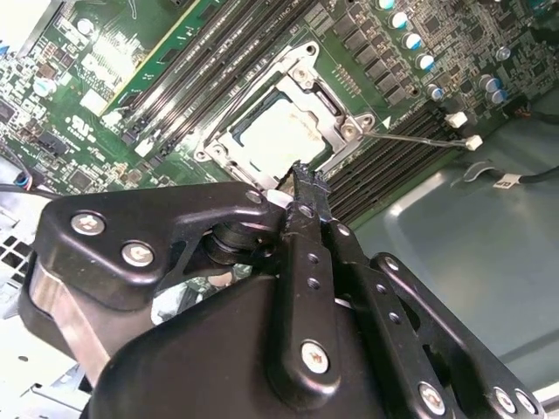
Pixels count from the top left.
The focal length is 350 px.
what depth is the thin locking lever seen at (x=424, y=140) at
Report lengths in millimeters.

From the viewpoint of this photo, the thin locking lever seen at (x=424, y=140) is 221 millimeters away.

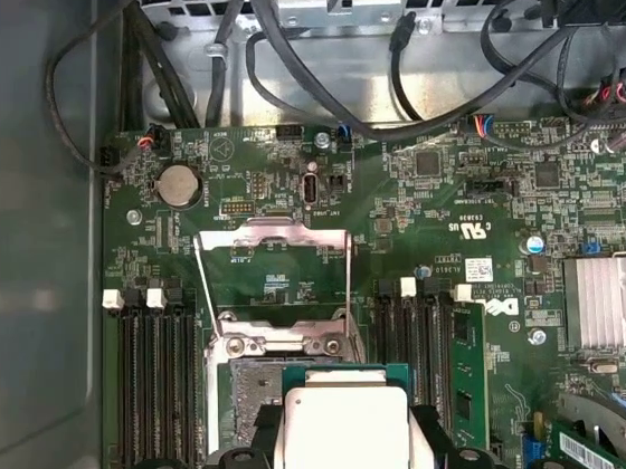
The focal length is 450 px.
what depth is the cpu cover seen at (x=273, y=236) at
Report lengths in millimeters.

From the viewpoint of this photo, the cpu cover seen at (x=273, y=236) is 217 millimeters away.

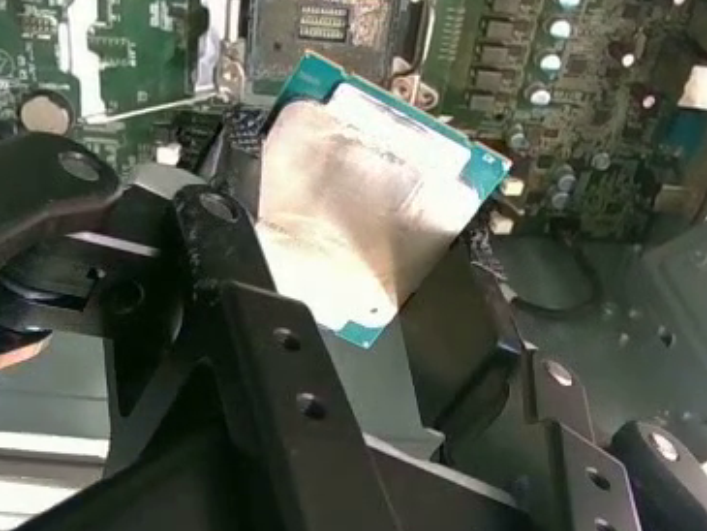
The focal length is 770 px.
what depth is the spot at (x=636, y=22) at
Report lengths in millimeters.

From the viewpoint of this photo, the spot at (x=636, y=22) is 309 millimeters away.

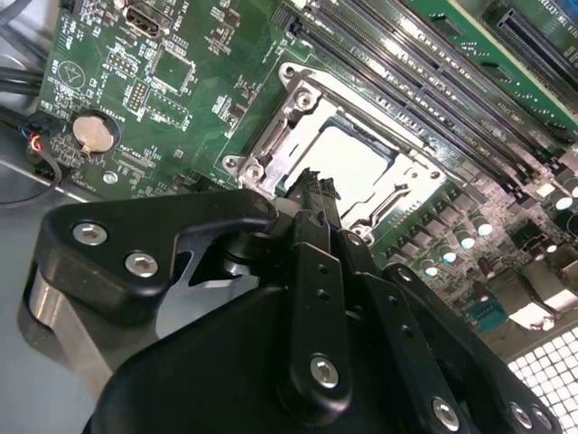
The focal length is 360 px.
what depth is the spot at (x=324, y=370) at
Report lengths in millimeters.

From the viewpoint of this photo, the spot at (x=324, y=370) is 63 millimeters away.

